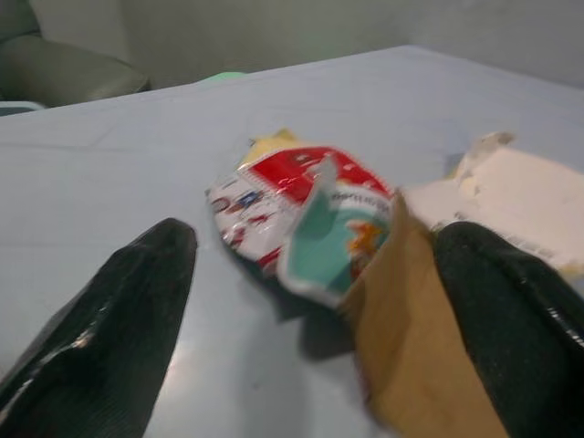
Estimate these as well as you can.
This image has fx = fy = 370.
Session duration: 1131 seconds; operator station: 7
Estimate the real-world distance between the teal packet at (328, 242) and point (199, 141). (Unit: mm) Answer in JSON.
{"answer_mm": 177}

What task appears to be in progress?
Apparently picking up or clearing discarded packaging

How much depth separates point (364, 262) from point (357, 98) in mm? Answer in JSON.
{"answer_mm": 256}

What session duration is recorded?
1131 seconds

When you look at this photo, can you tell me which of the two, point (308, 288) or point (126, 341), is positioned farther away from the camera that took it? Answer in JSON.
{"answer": "point (308, 288)"}

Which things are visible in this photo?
Crumpled colourful packaging, brown and pale paper-like pieces, a white table, black gripper fingers, and a seat-like object behind

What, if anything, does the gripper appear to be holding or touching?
Apparently a brown paper-like piece, against the right finger

